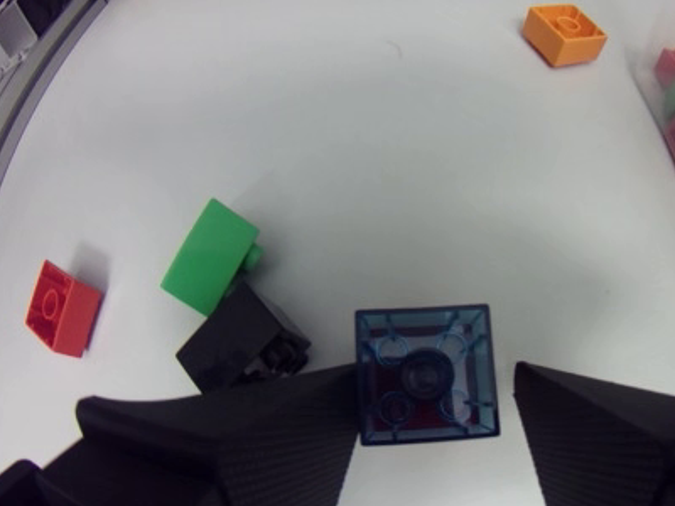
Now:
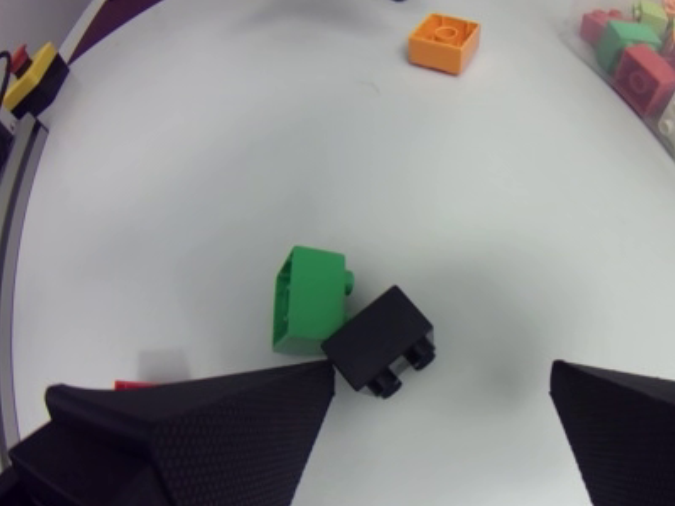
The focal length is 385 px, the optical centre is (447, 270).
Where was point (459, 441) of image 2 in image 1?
hidden
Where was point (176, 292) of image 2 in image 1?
[129, 196]
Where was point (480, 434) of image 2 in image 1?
hidden
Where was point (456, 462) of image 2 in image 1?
hidden
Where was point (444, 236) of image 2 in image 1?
[393, 235]
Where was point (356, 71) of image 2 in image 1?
[391, 29]
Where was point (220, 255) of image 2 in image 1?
[177, 174]
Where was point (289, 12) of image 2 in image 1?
out of view
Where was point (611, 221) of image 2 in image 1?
[595, 288]
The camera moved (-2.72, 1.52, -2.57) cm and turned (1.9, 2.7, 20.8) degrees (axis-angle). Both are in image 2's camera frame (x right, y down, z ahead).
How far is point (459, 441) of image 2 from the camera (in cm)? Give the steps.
Match in image 1: hidden, so can't triangulate
Depth ≈ 13.3 cm
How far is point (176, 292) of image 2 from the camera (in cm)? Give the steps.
Match in image 1: (129, 196)
Lens distortion: too large to triangulate
Depth ≈ 15.1 cm
